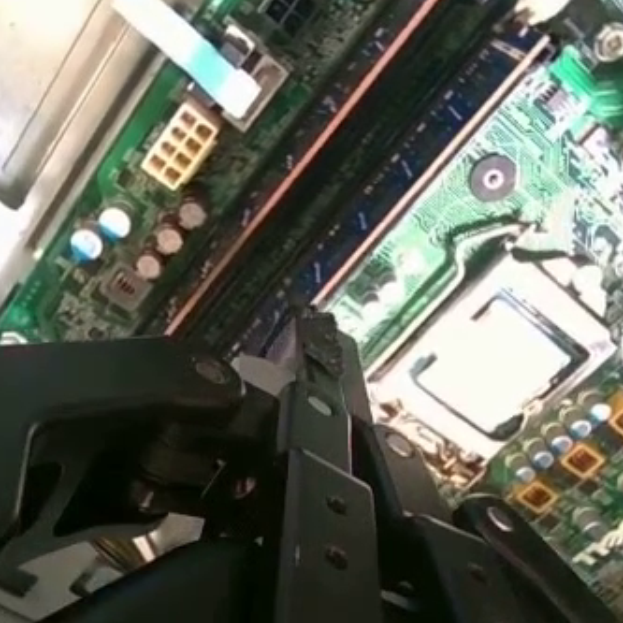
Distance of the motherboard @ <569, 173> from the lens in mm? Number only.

186

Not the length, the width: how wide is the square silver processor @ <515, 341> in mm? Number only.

55

